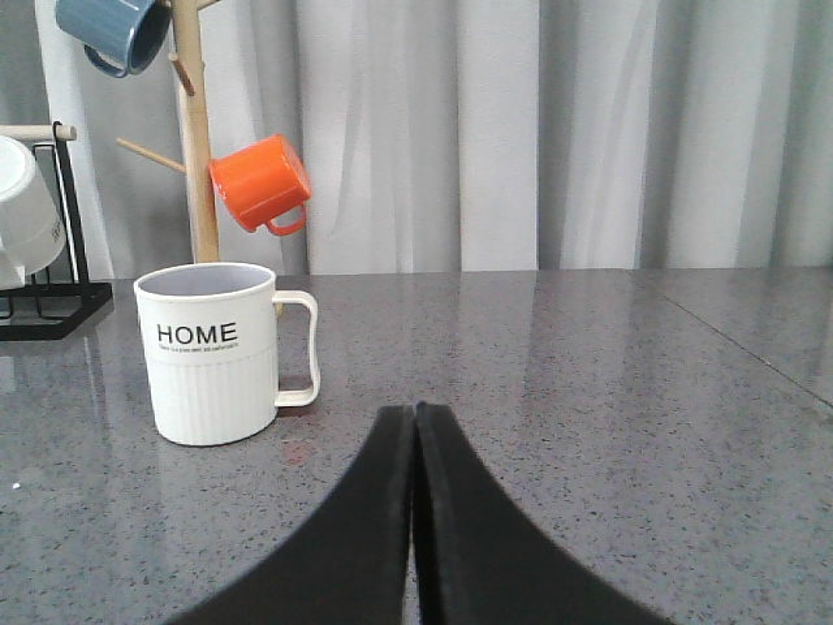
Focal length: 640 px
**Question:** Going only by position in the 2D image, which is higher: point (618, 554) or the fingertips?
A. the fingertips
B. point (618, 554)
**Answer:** A.

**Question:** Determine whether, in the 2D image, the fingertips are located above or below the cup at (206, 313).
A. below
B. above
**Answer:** A.

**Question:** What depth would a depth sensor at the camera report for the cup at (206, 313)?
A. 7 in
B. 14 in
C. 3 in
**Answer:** B.

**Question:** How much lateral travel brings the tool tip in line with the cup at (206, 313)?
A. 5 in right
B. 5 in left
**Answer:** B.

